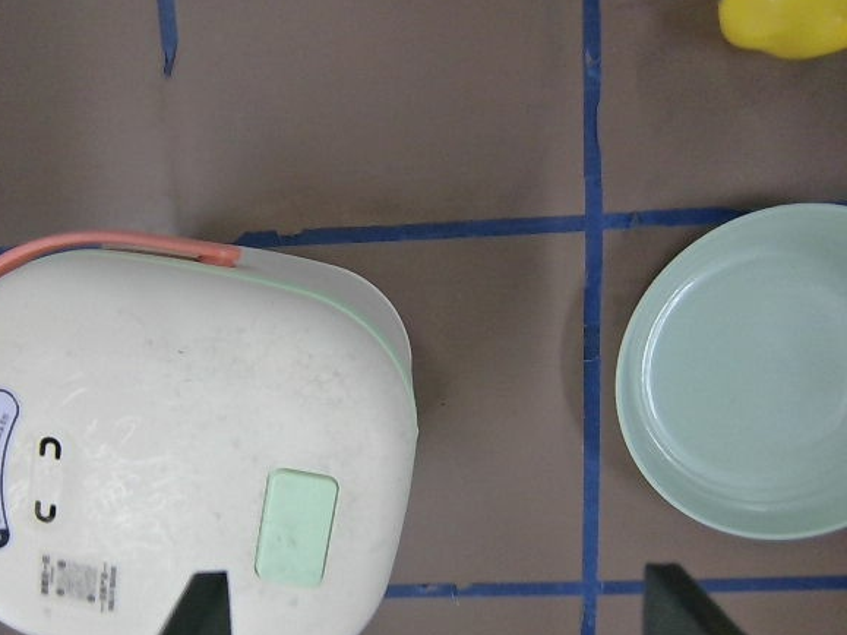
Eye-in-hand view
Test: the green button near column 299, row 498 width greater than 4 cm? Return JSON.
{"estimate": false}
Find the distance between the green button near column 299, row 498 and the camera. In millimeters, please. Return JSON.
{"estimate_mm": 249}
